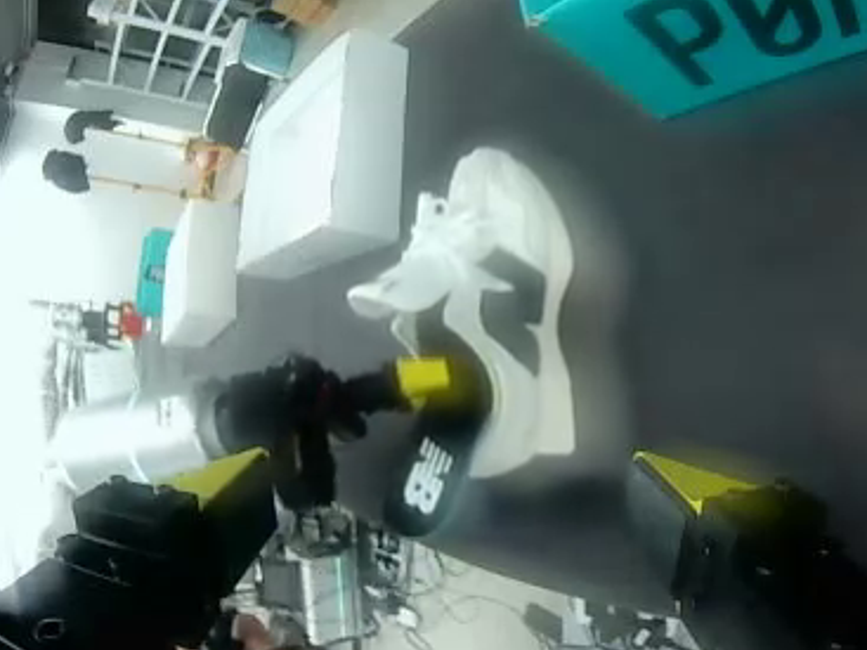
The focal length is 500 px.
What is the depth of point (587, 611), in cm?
95.9
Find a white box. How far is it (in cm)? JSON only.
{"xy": [327, 145], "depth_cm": 59.1}
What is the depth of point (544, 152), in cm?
45.2
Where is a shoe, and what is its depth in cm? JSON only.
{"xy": [490, 249], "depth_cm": 40.1}
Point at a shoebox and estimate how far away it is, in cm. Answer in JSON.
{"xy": [653, 1], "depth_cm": 23.0}
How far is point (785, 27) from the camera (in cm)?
22.8
